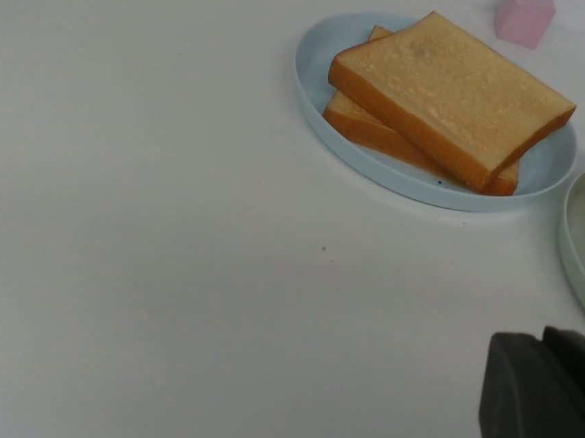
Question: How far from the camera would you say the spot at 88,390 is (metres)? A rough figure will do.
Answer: 0.22 metres

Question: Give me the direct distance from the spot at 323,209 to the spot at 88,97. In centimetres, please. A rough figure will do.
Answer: 14 centimetres

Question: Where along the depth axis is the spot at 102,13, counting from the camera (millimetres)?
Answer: 391 millimetres

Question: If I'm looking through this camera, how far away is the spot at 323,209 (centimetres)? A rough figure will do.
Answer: 32 centimetres

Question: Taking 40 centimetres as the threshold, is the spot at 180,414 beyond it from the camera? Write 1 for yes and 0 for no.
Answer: 0

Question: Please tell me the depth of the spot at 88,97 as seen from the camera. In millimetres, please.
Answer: 332 millimetres

